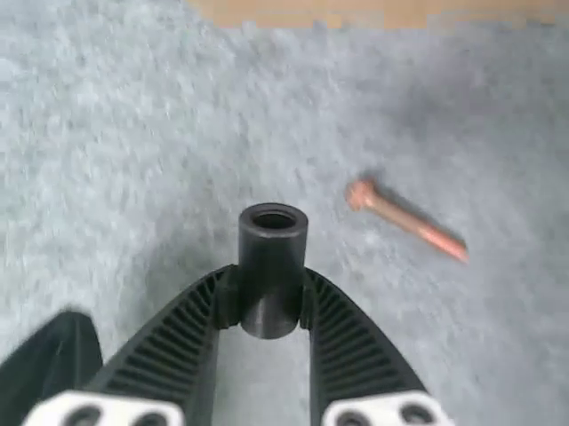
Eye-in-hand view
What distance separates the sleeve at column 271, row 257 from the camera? ~11.1cm
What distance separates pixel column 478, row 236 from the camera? ~22.6cm
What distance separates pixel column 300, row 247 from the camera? ~11.4cm
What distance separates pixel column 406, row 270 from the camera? ~23.4cm
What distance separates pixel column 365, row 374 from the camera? ~8.7cm
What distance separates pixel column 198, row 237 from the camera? ~24.6cm
